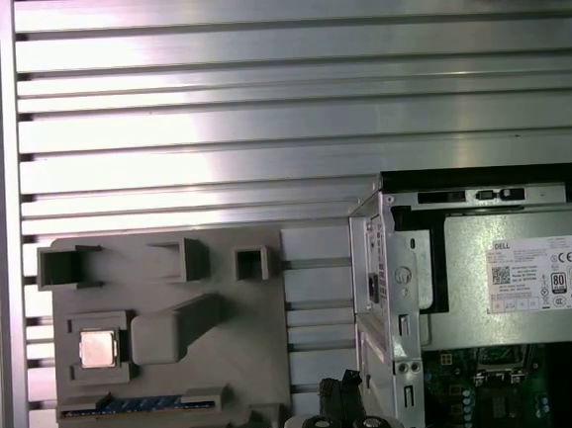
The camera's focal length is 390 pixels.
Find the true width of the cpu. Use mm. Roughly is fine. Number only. 34
